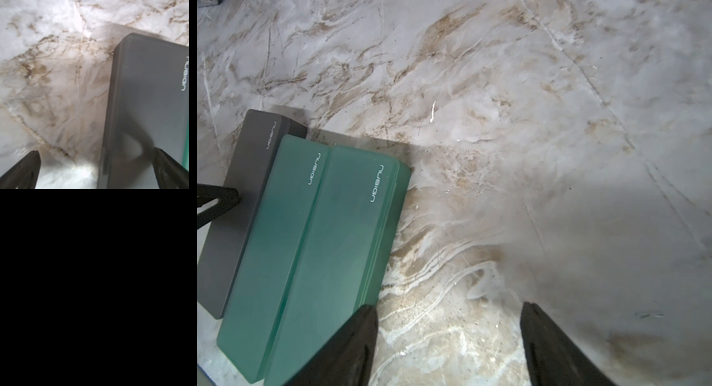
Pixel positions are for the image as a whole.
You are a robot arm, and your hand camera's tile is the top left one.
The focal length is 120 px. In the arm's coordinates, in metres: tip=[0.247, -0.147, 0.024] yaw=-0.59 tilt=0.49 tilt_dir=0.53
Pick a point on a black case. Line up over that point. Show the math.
Black case: at (151, 93)
Going straight down, the gripper lands at: (92, 145)
Error right in the picture ≈ 0.042 m
Error up in the picture ≈ 0.046 m
Picture right, in the arm's axes = (cos(yaw), sin(yaw)) = (cos(-0.59), sin(-0.59)) = (0.831, -0.556)
Picture up, in the arm's axes = (-sin(yaw), cos(yaw)) = (0.556, 0.831)
Move = error right × picture right + error up × picture up = 0.042 × (0.831, -0.556) + 0.046 × (0.556, 0.831) = (0.060, 0.015) m
New position = tip + move = (0.247, -0.147) + (0.060, 0.015) = (0.307, -0.132) m
Distance to move = √(0.060² + 0.015²) = 0.062 m
Lined up before moving (within 0.02 m)? 0.062 ≥ 0.02, so no
